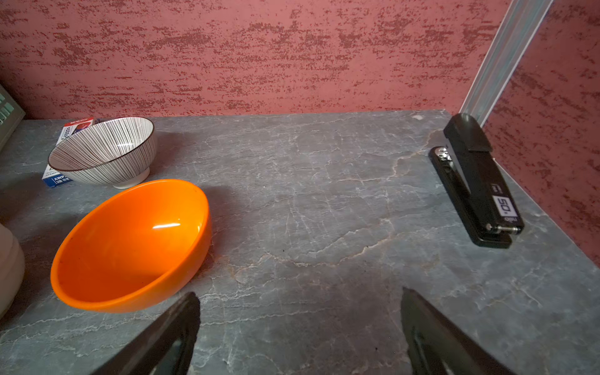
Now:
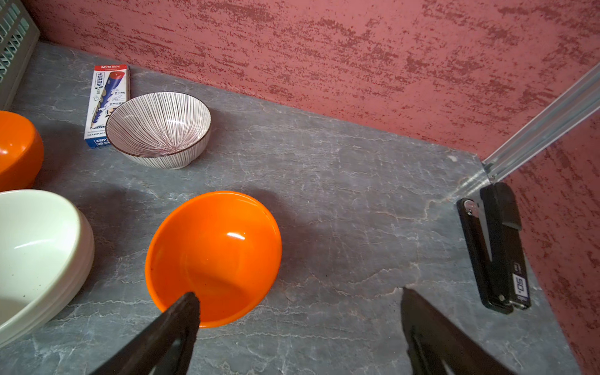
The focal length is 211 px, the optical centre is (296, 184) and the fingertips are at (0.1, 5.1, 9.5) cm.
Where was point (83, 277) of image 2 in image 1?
[8, 300]
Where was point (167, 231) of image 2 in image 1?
[84, 231]
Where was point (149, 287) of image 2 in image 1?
[55, 288]
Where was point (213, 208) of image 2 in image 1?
[142, 200]
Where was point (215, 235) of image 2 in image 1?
[143, 227]
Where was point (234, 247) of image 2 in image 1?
[161, 234]
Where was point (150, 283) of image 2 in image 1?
[57, 284]
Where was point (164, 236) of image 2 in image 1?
[80, 236]
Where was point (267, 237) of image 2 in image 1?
[196, 215]
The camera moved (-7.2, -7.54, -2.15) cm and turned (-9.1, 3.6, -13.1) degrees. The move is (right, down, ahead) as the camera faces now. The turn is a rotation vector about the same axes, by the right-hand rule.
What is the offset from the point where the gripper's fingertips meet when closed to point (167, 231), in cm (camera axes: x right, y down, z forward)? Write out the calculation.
Same point in image 1: (84, 231)
Lens distortion: small
With the camera's turn undone = (84, 231) rotated by (9.1, -3.6, 13.1) degrees = (55, 145)
Shift in x = 55 - 167 = -112 px
Pixels from centre = 55 - 296 = -241 px
Depth = (focal length * move right - pixels from centre * move ahead) / shift = (211 * (-7.2) - (-241) * (-2.15)) / (-112) = (-1519.2 - 518.15) / (-112) = -2037.35 / (-112) = 18.2 cm
Right of the camera ~ -11.2 cm
Down from the camera ~ 3.8 cm
Offset = (right, down, depth) - fingertips = (-11.2, 3.8, 18.2) - (0.1, 5.1, 9.5) = (-11.3, -1.3, 8.7) cm
Between the fingers? no
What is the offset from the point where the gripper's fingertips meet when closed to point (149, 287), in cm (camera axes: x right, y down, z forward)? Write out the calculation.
Same point in image 1: (55, 288)
Lens distortion: small
With the camera's turn undone = (55, 288) rotated by (9.1, -3.6, 13.1) degrees = (20, 197)
Shift in x = 20 - 149 = -129 px
Pixels from centre = 20 - 296 = -276 px
Depth = (focal length * move right - pixels from centre * move ahead) / shift = (211 * (-7.2) - (-276) * (-2.15)) / (-129) = (-1519.2 - 593.4) / (-129) = -2112.6 / (-129) = 16.4 cm
Right of the camera ~ -11.5 cm
Down from the camera ~ 7.5 cm
Offset = (right, down, depth) - fingertips = (-11.5, 7.5, 16.4) - (0.1, 5.1, 9.5) = (-11.6, 2.4, 6.9) cm
Between the fingers? no
